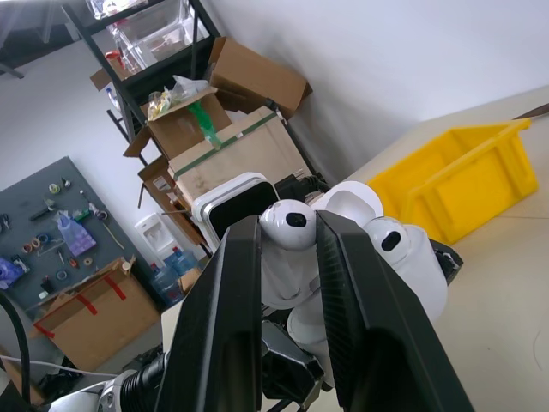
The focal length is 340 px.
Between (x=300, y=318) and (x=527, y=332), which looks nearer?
(x=300, y=318)

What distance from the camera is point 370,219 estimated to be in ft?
0.39

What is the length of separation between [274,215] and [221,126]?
1.10m

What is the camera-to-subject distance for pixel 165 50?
1455mm

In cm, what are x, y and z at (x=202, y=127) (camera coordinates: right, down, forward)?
(-22.0, -25.5, 112.3)

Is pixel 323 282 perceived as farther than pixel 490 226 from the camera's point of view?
No

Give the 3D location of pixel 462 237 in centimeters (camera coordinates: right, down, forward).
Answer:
(21.1, 3.6, 36.6)

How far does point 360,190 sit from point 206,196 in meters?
0.11

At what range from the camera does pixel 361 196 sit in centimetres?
12.2

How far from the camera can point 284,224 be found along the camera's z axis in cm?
9.7

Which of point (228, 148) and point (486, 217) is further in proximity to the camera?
point (228, 148)

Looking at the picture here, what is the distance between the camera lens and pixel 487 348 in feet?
0.77

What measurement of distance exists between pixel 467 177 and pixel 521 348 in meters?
0.19

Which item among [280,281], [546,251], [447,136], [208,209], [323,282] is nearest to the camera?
[323,282]

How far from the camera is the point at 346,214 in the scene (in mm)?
124

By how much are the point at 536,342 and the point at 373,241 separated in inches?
7.83

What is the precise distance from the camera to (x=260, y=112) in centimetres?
119.4

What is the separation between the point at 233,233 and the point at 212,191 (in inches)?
5.00

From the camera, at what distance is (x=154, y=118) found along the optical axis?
105.1cm

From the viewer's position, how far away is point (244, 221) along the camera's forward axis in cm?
8.7

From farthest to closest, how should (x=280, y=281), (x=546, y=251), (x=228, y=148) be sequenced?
1. (x=228, y=148)
2. (x=546, y=251)
3. (x=280, y=281)

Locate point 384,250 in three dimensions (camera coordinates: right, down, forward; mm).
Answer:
(35, 14, 103)

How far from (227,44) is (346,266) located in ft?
4.08
